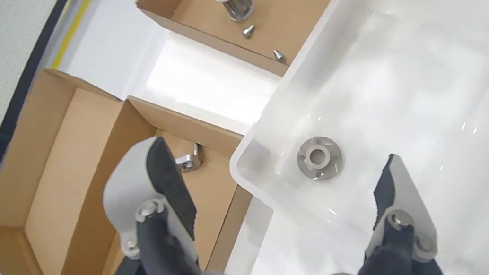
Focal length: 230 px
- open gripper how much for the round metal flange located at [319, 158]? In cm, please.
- 5.4 centimeters
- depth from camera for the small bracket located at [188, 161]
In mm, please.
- 322 millimeters
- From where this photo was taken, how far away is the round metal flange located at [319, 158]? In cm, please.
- 27.0 centimeters
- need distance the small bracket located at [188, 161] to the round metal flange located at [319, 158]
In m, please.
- 0.182 meters
